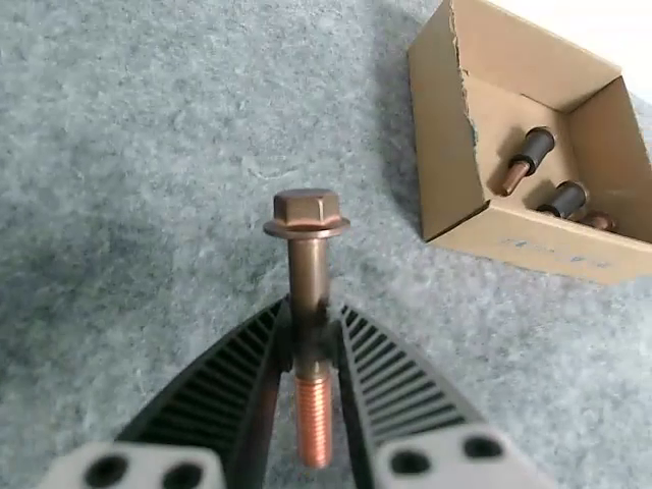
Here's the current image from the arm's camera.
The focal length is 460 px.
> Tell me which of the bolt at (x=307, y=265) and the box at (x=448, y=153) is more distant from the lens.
It's the box.
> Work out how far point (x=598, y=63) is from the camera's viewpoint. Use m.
Looks like 0.322 metres.
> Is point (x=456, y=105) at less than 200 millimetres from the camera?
no
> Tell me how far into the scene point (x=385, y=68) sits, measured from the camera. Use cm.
The camera is 29.9 centimetres from point (x=385, y=68).
